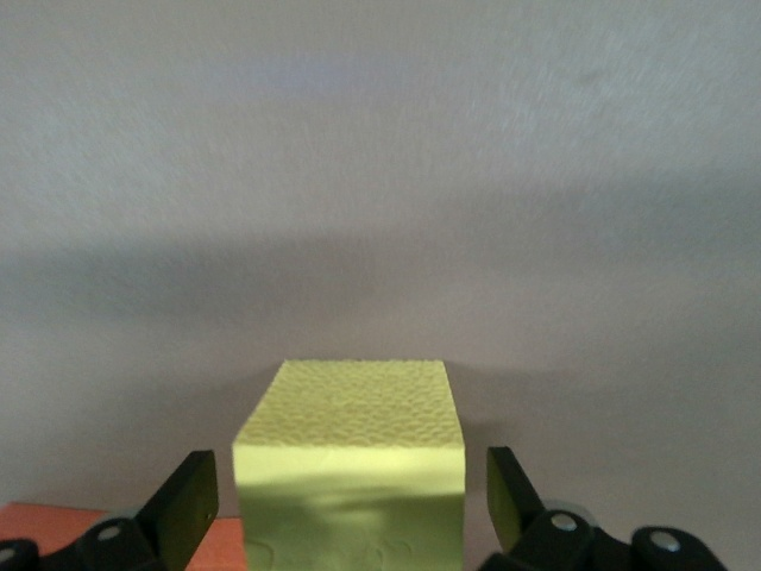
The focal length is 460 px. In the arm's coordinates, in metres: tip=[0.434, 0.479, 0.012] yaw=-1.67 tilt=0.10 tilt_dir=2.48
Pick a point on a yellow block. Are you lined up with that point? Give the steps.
Yellow block: at (350, 451)
Going straight down, the gripper lands at: (353, 454)
Offset right in the image ≈ 0.004 m
Offset up in the image ≈ 0.029 m
Image right, in the arm's axes = (cos(yaw), sin(yaw)) = (cos(-1.67), sin(-1.67)) = (-0.099, -0.995)
Image up, in the arm's axes = (-sin(yaw), cos(yaw)) = (0.995, -0.099)
Move = offset right × image right + offset up × image up = 0.004 × (-0.099, -0.995) + 0.029 × (0.995, -0.099) = (0.028, -0.007) m
Goal = tip + move = (0.434, 0.479) + (0.028, -0.007) = (0.462, 0.472) m
Length of the move = √(0.028² + (-0.007)²) = 0.029 m
Lined up (within 0.02 m)? 0.029 ≥ 0.02, so no
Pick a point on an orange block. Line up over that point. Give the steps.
Orange block: at (51, 526)
Going straight down, the gripper lands at: (353, 454)
Offset right in the image ≈ -0.124 m
Offset up in the image ≈ -0.038 m
Image right, in the arm's axes = (cos(yaw), sin(yaw)) = (cos(-1.67), sin(-1.67)) = (-0.099, -0.995)
Image up, in the arm's axes = (-sin(yaw), cos(yaw)) = (0.995, -0.099)
Move = offset right × image right + offset up × image up = -0.124 × (-0.099, -0.995) + (-0.038) × (0.995, -0.099) = (-0.026, 0.127) m
Goal = tip + move = (0.434, 0.479) + (-0.026, 0.127) = (0.408, 0.606) m
Length of the move = √((-0.026)² + 0.127²) = 0.130 m
Already lined up (within 0.02 m)? 0.130 ≥ 0.02, so no
